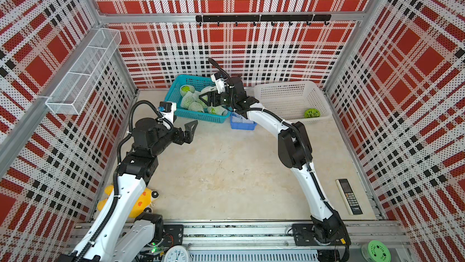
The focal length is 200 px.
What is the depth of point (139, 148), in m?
0.562
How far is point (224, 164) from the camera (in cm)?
93.2
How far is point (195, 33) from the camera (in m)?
1.003
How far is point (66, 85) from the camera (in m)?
0.693
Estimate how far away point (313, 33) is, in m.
0.999
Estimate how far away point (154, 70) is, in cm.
117.6
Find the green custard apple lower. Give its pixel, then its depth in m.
(309, 113), 1.031 m
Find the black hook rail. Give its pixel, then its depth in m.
(202, 18), 0.896 m
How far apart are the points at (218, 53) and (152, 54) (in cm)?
35.3
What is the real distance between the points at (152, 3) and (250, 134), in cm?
75.0
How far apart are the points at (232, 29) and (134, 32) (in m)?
0.475
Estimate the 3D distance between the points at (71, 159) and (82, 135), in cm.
10.8
